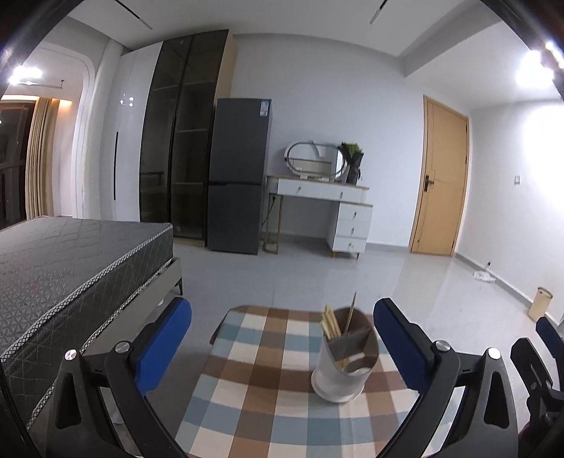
Q: Taking 0.5 feet as the threshold, is the surface at column 297, row 401 beyond it from the camera?
A: yep
Q: How long would a straight line from the surface at column 337, row 60 to the surface at column 417, row 228 be?
A: 7.6 feet
Q: What depth would a depth sensor at the camera report for the surface at column 337, row 60?
A: 6.0 feet
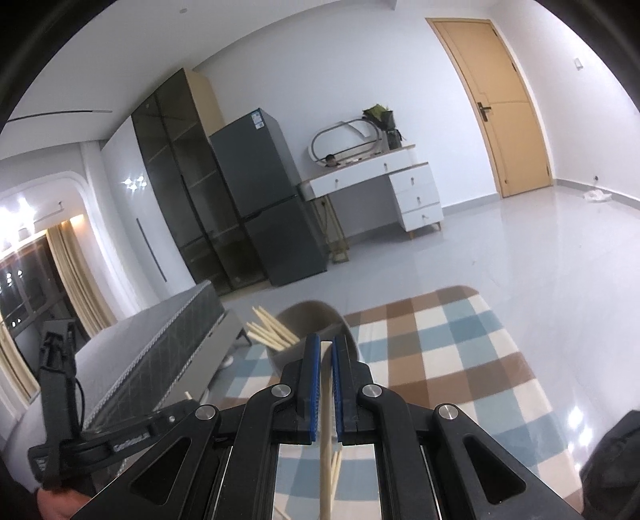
Q: Taking 10 feet as the threshold, is the surface at column 135, row 215 beyond it from the camera?
A: nope
Q: How long would a straight line from the surface at column 422, row 296 to the surface at column 325, row 333 be?
A: 1.1 feet
Q: What depth would a depth sensor at the camera report for the surface at column 218, row 425?
A: 0.2 feet
